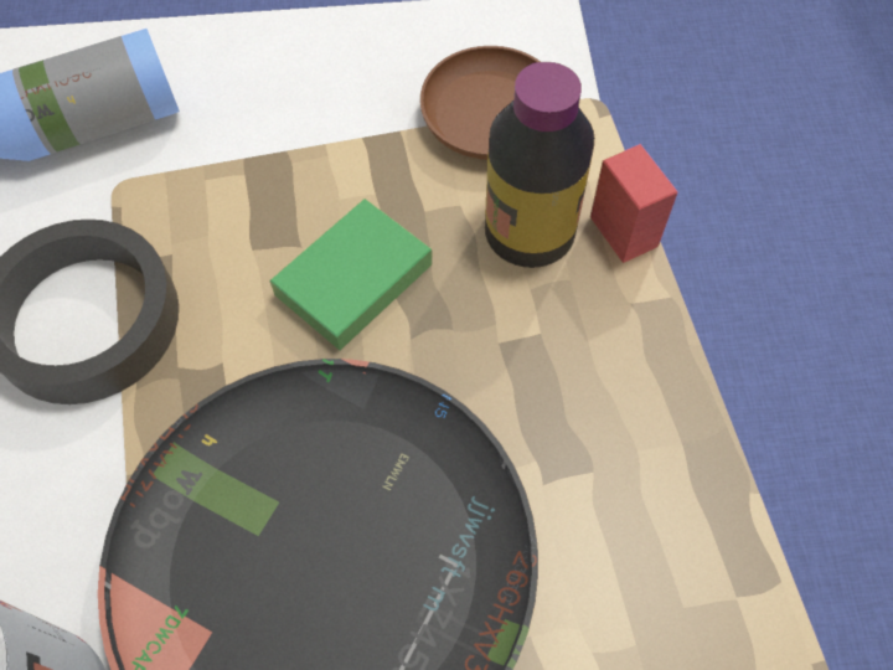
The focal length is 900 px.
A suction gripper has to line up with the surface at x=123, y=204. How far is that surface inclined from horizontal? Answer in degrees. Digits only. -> 0
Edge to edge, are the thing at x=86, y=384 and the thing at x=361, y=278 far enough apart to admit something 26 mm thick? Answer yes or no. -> yes
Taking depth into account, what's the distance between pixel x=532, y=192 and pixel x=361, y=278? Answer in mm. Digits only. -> 101
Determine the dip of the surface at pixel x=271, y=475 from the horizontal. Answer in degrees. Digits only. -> 0
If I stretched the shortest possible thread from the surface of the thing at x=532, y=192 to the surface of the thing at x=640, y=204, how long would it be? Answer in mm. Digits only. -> 9
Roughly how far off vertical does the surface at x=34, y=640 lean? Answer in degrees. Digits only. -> 0
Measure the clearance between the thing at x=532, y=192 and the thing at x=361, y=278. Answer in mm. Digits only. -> 34
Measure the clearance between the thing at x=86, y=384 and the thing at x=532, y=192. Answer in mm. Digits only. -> 171
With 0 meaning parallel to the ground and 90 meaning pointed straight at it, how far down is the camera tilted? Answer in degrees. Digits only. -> 62
